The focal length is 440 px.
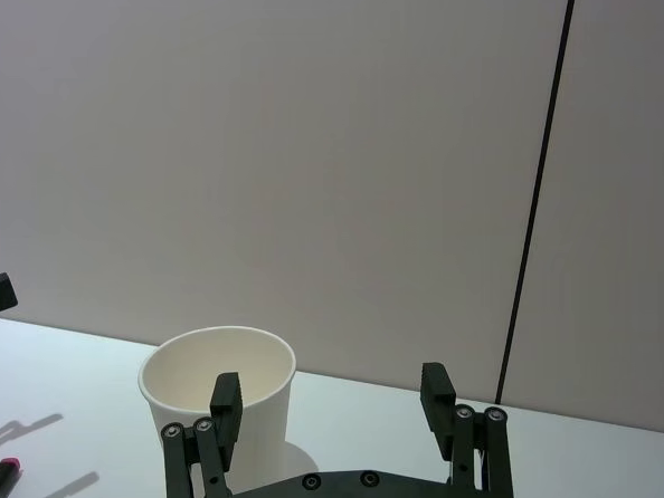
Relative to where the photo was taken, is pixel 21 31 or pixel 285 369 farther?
pixel 21 31

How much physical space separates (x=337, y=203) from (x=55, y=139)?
0.288 metres

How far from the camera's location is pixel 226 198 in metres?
0.394

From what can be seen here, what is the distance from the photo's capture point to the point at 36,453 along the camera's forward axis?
0.340 m

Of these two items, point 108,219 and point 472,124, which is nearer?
point 472,124

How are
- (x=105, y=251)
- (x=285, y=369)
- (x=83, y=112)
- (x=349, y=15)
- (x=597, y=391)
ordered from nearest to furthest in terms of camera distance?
1. (x=285, y=369)
2. (x=349, y=15)
3. (x=597, y=391)
4. (x=83, y=112)
5. (x=105, y=251)

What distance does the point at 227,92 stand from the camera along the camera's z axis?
1.181ft

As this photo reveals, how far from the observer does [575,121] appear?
0.301 meters

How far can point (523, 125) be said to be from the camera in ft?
1.019

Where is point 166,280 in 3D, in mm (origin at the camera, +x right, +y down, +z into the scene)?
(-170, 33, 445)

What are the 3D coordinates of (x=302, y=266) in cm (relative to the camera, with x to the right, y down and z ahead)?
(-2.7, 1.6, 39.7)

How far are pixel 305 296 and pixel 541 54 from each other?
0.263 metres

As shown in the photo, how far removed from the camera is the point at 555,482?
1.045 ft

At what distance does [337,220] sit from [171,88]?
0.593ft

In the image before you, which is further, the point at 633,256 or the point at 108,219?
the point at 108,219

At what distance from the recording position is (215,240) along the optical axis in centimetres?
41.3

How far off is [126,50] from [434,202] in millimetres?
289

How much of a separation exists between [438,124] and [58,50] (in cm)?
34.1

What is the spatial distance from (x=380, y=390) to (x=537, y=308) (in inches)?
6.19

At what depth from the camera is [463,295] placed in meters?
0.364

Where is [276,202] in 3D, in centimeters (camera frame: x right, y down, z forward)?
(-4.8, -4.0, 38.2)

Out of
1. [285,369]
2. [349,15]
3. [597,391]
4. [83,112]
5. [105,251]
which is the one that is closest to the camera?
[285,369]

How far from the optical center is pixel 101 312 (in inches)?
19.12
